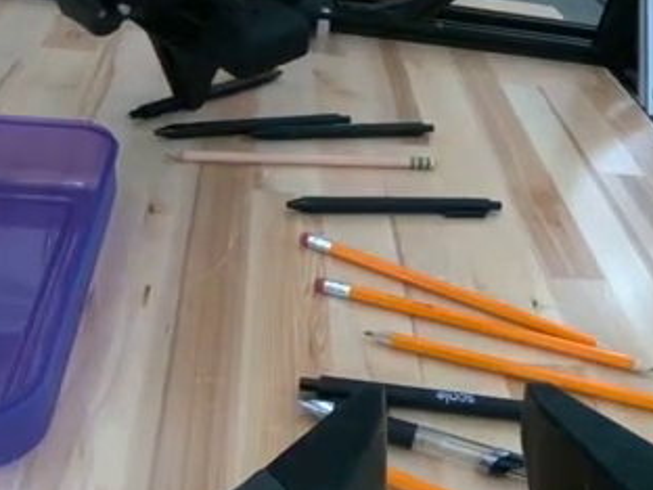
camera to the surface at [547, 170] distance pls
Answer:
51.4 cm
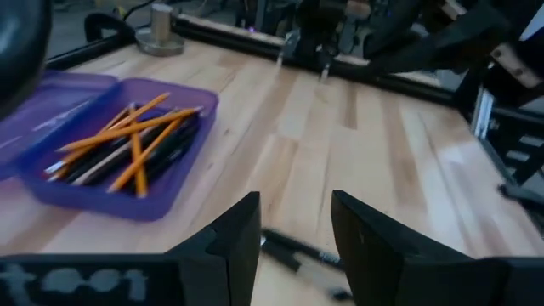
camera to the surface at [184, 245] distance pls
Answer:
6.5 cm
